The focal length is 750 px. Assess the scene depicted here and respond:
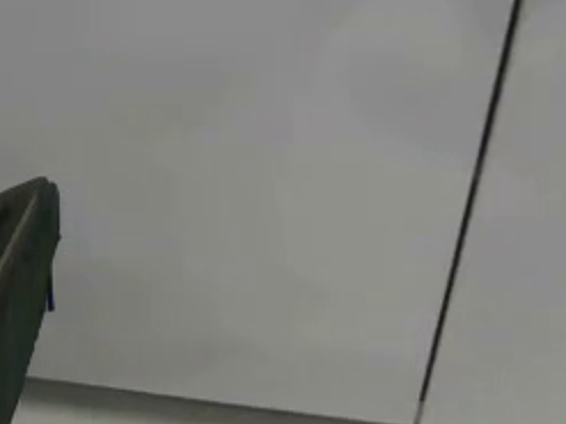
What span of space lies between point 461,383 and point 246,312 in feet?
0.538

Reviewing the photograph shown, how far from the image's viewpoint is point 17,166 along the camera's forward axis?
46.5 cm

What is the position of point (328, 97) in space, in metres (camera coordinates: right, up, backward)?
(0.024, 0.058, -0.381)

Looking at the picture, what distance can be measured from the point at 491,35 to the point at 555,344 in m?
0.238

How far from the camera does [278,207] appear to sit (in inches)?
17.73

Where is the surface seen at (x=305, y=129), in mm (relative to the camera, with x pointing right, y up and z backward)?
(13, 44, -400)

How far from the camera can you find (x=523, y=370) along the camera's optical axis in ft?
1.674

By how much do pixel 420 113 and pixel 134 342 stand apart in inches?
13.05

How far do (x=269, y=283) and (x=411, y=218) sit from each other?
122 mm

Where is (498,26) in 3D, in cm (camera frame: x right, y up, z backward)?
(9.5, 8.1, -32.7)

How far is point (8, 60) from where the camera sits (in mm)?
401

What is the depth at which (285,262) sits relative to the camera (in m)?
0.487

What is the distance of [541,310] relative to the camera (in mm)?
459

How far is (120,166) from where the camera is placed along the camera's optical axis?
45.0 cm

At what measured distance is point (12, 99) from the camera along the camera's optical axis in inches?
16.64

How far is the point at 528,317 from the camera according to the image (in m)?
0.467

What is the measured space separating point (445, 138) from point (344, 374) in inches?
9.69

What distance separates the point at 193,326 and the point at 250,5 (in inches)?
11.37
